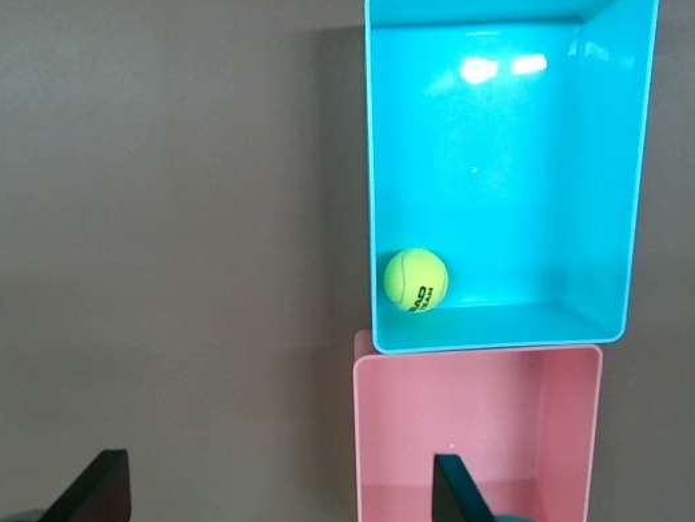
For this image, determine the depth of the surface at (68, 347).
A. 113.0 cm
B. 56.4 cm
B
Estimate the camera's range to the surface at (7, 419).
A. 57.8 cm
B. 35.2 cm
A
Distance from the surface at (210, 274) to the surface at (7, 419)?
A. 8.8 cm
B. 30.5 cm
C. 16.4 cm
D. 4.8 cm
B
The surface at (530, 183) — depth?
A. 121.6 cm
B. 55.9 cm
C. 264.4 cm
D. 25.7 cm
B
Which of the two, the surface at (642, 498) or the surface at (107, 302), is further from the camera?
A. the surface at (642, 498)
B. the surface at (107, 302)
A
